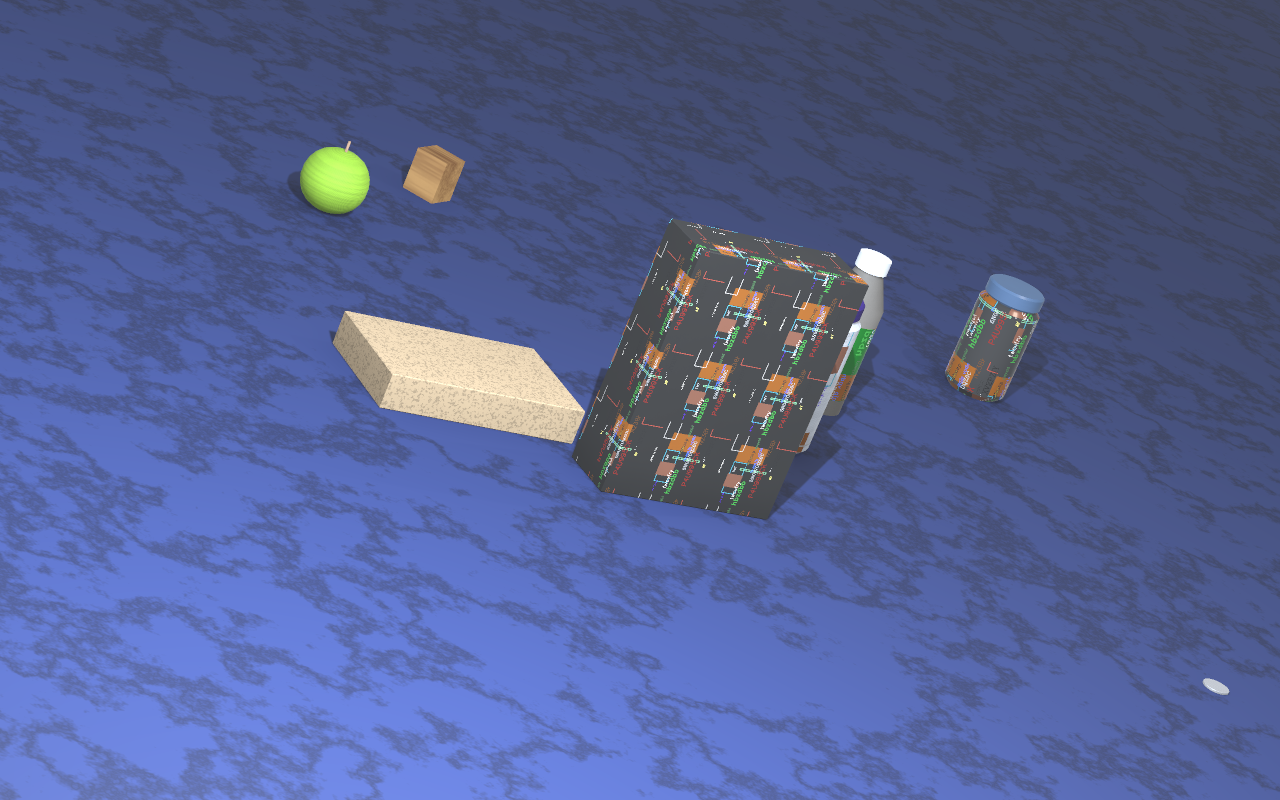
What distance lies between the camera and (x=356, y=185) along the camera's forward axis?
3.509 meters

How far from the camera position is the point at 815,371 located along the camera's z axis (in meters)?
3.202

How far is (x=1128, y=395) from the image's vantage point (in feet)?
12.998

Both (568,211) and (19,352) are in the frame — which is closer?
(19,352)

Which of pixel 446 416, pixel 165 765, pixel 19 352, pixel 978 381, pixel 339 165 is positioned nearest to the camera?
pixel 165 765

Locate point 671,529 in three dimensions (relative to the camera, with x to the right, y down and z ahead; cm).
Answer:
(2.5, 10.2, 315.4)

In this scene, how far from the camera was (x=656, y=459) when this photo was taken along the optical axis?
10.424ft

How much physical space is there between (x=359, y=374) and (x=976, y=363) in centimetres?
77.3

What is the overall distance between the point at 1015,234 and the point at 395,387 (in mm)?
1354

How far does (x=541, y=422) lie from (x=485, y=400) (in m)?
0.057

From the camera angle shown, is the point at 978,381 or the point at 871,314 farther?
the point at 978,381

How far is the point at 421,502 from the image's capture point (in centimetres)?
300.7

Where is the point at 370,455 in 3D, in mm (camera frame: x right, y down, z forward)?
(-206, 42, 3054)

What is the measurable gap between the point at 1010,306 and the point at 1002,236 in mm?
604

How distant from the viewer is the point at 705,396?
10.393ft

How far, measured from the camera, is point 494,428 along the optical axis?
3203 mm

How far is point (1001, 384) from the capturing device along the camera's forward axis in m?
3.756
